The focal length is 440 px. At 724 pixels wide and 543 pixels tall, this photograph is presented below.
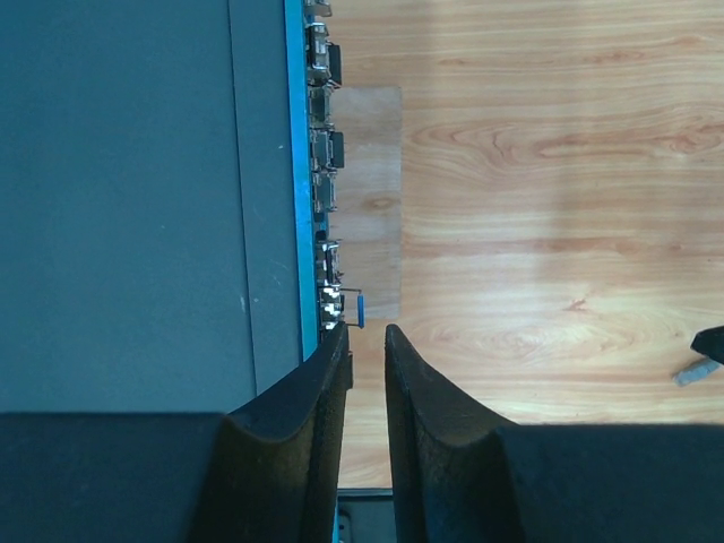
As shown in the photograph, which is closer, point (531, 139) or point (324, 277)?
point (324, 277)

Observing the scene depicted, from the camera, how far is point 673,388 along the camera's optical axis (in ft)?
1.505

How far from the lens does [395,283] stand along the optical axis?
0.444m

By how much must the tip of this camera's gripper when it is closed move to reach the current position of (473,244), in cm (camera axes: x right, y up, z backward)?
(10.5, 5.1, -29.5)

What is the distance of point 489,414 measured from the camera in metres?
0.080

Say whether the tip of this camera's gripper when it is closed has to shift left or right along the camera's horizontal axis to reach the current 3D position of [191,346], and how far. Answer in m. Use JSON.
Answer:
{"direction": "left", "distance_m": 0.055}

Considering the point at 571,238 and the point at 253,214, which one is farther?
the point at 571,238

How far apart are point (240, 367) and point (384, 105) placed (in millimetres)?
343

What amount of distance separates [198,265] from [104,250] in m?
0.030

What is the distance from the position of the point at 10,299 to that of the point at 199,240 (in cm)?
6.5

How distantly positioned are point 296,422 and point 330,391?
0.067 feet

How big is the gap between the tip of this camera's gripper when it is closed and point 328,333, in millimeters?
16

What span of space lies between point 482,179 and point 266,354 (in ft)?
1.146

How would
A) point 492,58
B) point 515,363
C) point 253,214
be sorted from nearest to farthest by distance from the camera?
1. point 253,214
2. point 492,58
3. point 515,363

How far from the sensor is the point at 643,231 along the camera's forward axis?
434mm

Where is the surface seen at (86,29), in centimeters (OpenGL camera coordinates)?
(-8.1, 7.0, -12.4)

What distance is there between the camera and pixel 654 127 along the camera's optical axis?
41.8 cm

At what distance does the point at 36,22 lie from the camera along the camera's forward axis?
124 millimetres

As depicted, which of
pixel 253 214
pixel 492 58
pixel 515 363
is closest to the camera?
pixel 253 214

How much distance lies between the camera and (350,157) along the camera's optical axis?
16.72 inches

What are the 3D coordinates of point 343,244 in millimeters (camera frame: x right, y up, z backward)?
(-26, 30, -437)

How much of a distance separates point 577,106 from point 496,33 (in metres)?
0.104

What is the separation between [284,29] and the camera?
0.405ft

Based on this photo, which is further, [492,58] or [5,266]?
[492,58]

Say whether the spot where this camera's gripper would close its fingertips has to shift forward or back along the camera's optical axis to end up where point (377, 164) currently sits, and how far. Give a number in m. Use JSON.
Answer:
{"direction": "forward", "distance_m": 0.276}

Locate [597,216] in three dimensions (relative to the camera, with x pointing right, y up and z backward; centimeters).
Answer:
(22.6, 5.8, -43.4)

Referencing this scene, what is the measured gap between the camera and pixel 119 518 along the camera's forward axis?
0.096 ft
